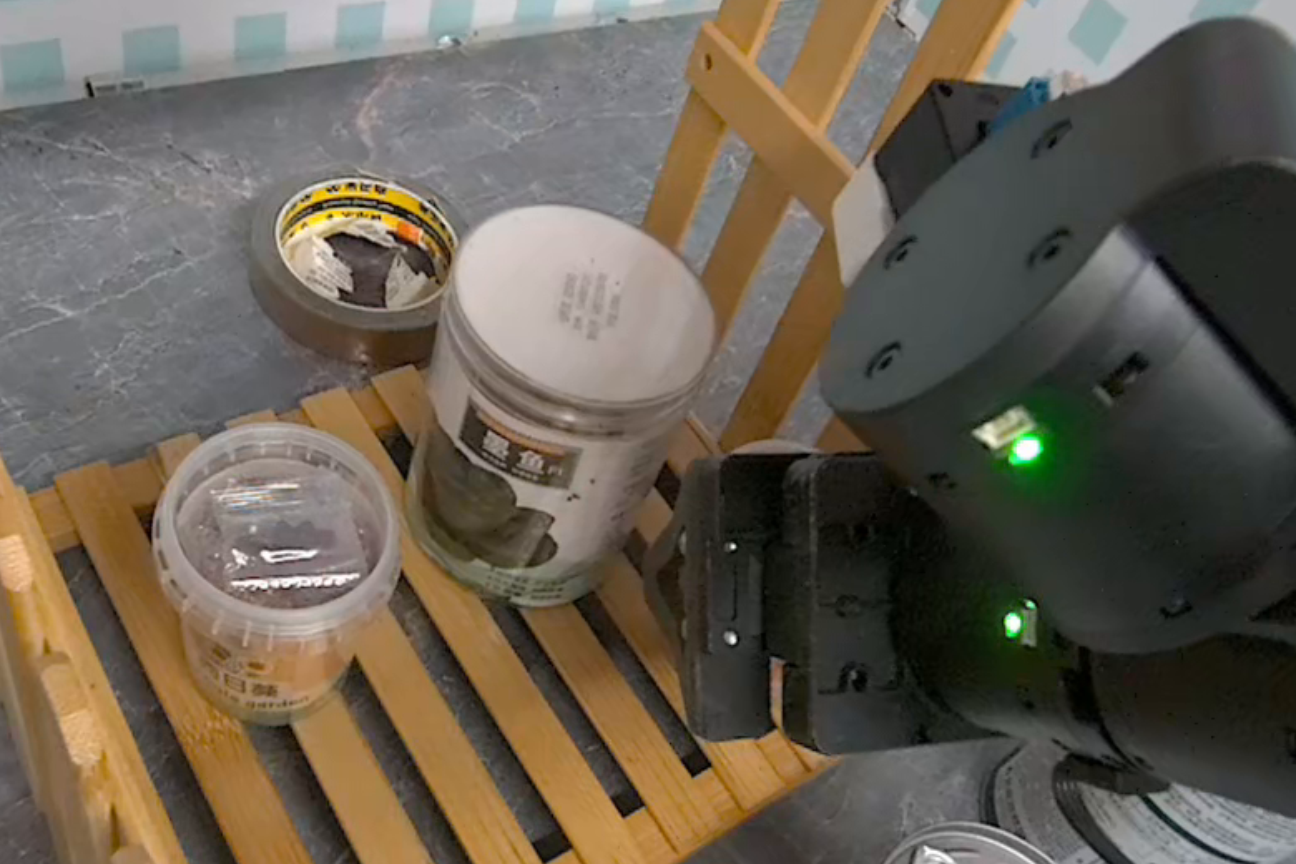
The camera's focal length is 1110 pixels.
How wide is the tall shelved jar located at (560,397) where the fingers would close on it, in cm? 7.7 centimeters
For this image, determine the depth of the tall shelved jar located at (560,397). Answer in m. 0.316 meters
